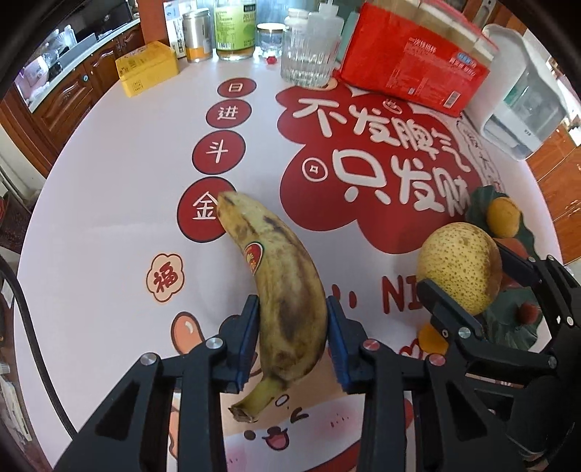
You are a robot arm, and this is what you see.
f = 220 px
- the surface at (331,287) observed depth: 168 millimetres
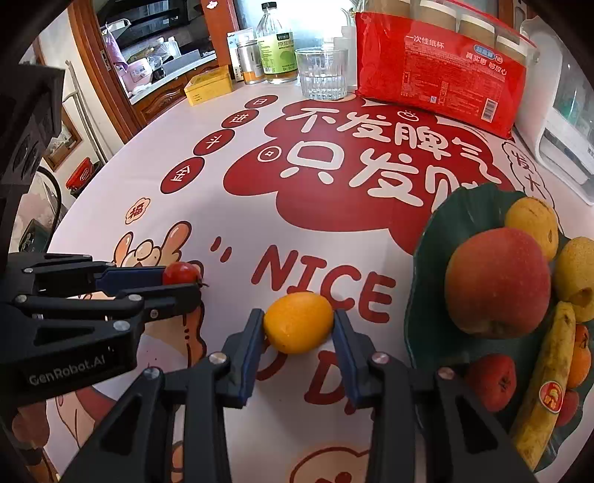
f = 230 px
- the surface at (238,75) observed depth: 412 millimetres
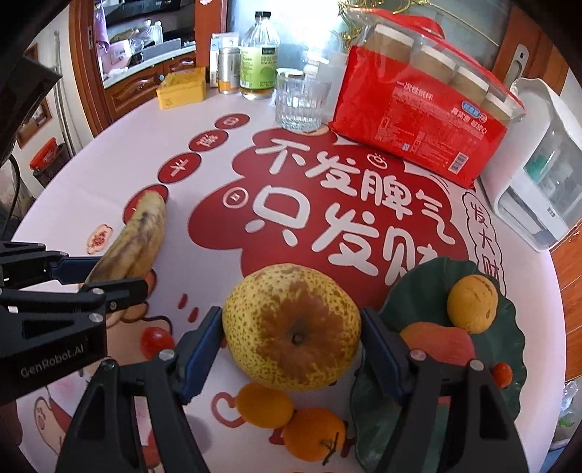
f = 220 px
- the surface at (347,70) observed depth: 224 millimetres
